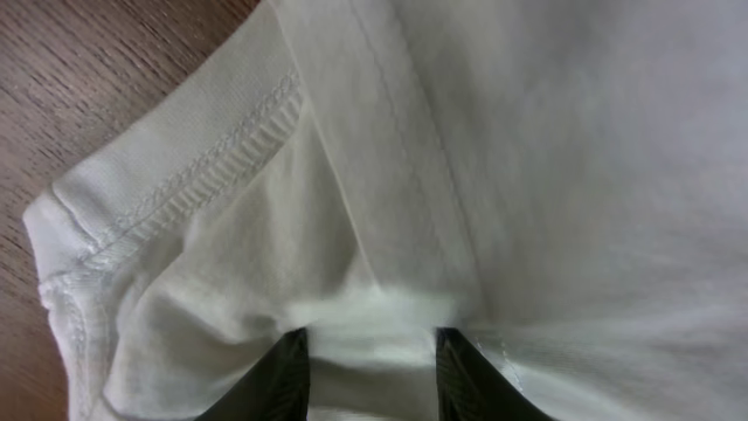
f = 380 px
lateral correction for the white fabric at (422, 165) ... right
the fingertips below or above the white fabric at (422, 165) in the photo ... below
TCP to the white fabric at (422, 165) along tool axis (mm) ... 11
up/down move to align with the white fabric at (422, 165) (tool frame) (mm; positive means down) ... -44
